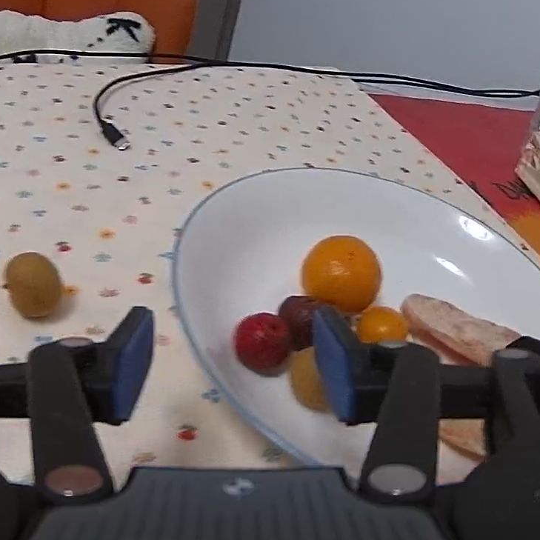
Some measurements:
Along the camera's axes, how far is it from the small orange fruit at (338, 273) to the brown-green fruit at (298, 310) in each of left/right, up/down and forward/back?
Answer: left by 2 centimetres; down by 1 centimetre; back by 1 centimetre
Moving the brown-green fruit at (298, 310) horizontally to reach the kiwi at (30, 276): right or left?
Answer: left
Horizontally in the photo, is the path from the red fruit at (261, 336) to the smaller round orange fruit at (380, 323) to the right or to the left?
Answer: right
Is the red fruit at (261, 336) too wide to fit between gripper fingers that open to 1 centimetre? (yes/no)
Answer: yes
